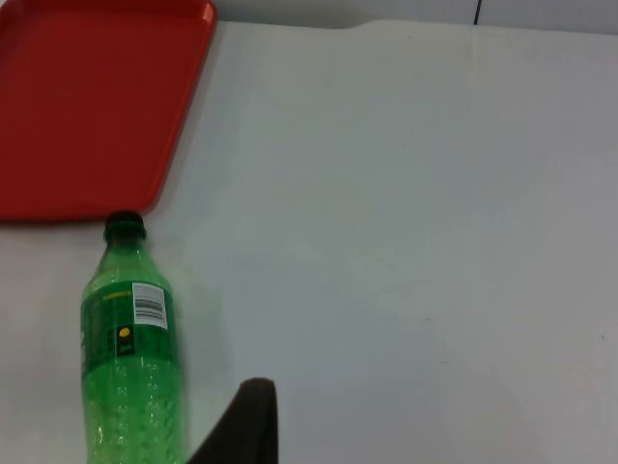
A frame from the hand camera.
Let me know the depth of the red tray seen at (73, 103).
0.617 m
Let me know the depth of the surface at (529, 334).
0.446 m
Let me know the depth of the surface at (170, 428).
0.371 m
